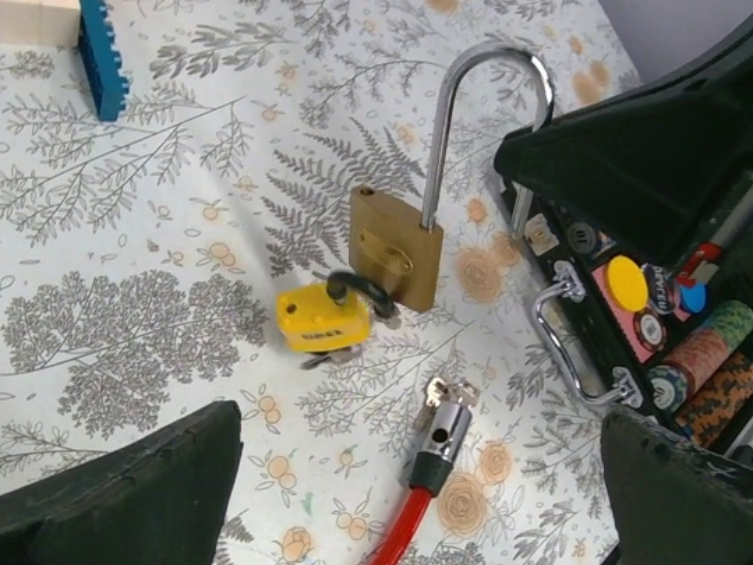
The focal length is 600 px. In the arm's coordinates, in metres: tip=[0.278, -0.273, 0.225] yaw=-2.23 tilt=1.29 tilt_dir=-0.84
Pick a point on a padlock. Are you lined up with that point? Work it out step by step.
Padlock: pixel (393, 244)
Where the gripper would land if lowered straight down: (209, 496)
Error right in the image ≈ 0.042 m
Error up in the image ≈ 0.107 m
Image right, in the arm's axes = (cos(yaw), sin(yaw)) = (cos(-2.23), sin(-2.23)) = (-0.612, -0.790)
Image up, in the arm's axes = (-sin(yaw), cos(yaw)) = (0.790, -0.612)
Move = error right × image right + error up × image up = 0.042 × (-0.612, -0.790) + 0.107 × (0.790, -0.612) = (0.059, -0.099) m
Goal = tip + move = (0.278, -0.273) + (0.059, -0.099) = (0.337, -0.372) m
Length of the move = √(0.059² + (-0.099)²) = 0.115 m
Lined up (within 0.02 m)? 0.115 ≥ 0.02, so no
